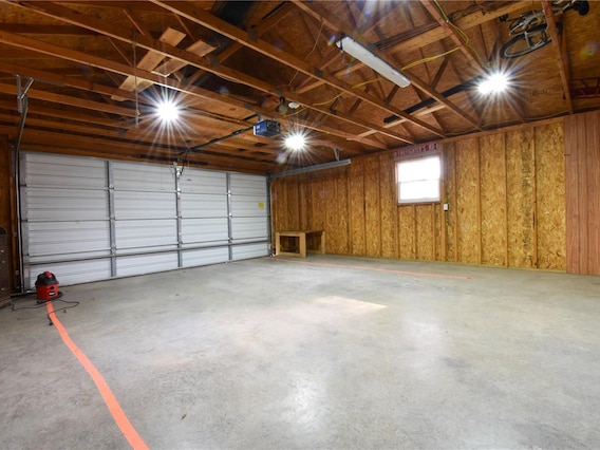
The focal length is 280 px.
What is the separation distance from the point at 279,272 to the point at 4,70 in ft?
18.2

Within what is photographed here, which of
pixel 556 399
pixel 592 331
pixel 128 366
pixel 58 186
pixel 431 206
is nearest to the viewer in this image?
pixel 556 399

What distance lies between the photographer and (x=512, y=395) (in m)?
1.90

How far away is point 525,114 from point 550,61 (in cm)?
183

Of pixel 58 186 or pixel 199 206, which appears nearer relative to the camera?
pixel 58 186

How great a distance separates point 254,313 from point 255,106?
328 cm

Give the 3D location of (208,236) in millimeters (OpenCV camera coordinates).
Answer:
(-2817, 342, 8416)

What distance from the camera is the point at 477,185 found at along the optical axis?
21.9ft

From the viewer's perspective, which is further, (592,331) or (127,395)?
(592,331)

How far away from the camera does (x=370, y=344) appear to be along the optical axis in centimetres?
270

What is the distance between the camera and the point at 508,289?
456cm

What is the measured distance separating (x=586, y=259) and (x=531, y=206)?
1.35 meters

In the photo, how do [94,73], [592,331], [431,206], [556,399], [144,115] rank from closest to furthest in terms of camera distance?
1. [556,399]
2. [592,331]
3. [94,73]
4. [144,115]
5. [431,206]

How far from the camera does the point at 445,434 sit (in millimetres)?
1573

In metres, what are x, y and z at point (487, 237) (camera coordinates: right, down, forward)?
(4.46, 0.29, 6.63)

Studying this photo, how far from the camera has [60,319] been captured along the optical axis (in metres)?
3.67

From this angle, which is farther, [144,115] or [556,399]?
[144,115]

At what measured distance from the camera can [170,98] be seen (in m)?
4.29

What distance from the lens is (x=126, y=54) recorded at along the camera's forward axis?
11.1ft

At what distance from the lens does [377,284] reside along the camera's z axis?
5.17 m

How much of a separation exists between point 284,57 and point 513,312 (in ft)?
13.7

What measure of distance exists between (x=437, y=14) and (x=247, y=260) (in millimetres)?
7788

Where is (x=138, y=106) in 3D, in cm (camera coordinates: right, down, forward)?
(-264, -195, 447)
